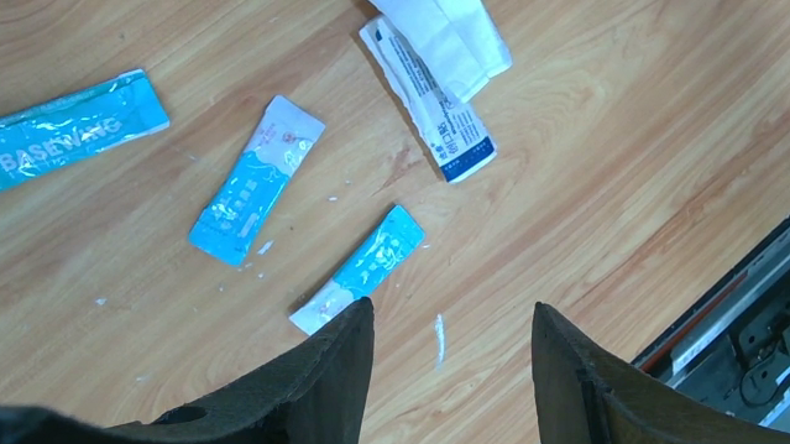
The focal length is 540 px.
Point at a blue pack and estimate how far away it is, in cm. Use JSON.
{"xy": [0, 152], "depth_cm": 19.6}
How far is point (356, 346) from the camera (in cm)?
12.0
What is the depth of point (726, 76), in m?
0.33
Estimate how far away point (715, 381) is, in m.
0.40
